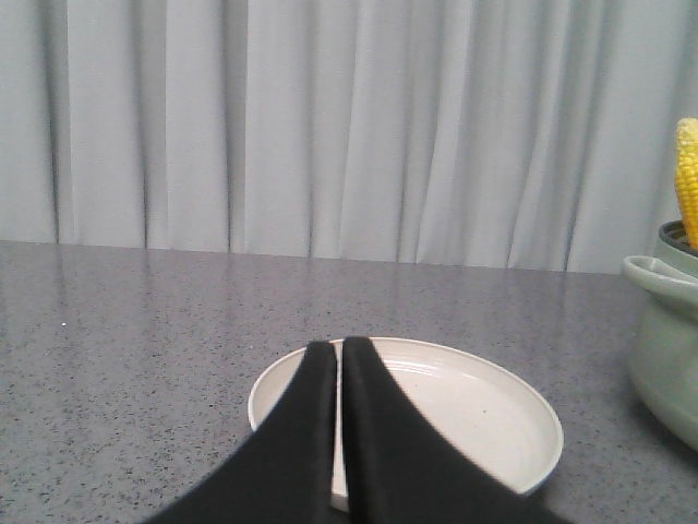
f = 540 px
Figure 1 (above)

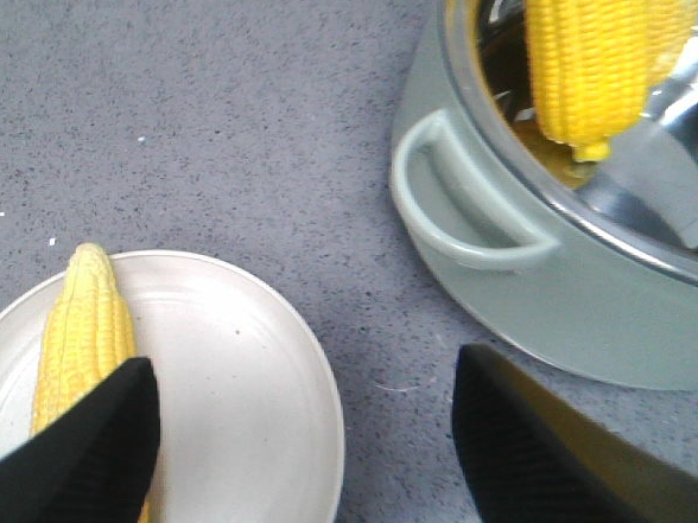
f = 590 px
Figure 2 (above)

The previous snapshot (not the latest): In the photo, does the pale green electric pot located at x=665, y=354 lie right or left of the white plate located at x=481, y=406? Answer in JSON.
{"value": "right"}

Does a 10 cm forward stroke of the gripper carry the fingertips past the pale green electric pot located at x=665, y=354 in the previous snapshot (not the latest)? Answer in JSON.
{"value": false}

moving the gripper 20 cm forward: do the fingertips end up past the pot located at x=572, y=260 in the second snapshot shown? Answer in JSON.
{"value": true}

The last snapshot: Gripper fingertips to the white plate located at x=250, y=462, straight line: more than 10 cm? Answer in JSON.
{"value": true}

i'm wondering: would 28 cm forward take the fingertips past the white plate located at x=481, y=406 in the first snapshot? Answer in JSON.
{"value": true}

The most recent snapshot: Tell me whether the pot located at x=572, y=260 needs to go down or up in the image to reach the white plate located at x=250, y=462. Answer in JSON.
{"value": "down"}

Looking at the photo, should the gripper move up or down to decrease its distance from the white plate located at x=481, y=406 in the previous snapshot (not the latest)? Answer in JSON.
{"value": "down"}

